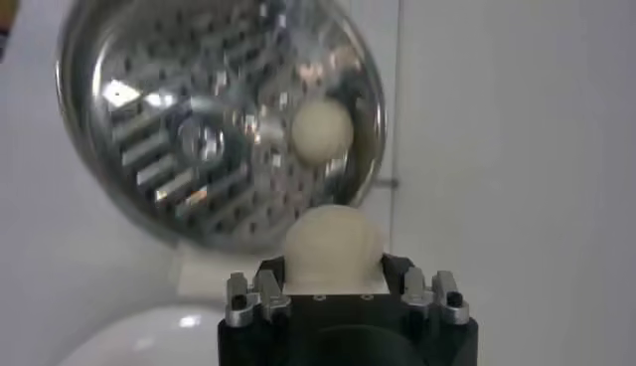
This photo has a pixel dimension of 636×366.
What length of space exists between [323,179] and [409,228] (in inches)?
10.37

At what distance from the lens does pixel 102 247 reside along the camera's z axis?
41.3 cm

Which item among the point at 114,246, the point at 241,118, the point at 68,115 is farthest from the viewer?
the point at 114,246

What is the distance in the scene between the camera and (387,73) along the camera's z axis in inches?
26.15

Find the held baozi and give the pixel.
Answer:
[333, 246]

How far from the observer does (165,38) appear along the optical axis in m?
0.347

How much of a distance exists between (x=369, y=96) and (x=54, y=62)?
41.2cm

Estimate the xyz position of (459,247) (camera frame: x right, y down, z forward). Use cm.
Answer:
(21.0, 8.8, 49.3)

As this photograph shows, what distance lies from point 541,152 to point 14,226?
658mm

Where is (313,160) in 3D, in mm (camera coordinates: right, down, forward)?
(-8, -33, 380)

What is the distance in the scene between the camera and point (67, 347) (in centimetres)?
38.2

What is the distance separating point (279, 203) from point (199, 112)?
131mm

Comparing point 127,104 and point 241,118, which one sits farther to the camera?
point 241,118

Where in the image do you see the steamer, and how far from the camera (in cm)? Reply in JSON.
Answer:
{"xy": [119, 159], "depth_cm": 30.9}

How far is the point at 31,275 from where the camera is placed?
37.9 centimetres

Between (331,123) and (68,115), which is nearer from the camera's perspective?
(68,115)

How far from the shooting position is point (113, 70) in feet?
1.048

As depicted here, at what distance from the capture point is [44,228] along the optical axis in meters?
0.391

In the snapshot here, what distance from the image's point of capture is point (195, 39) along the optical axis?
0.360 m
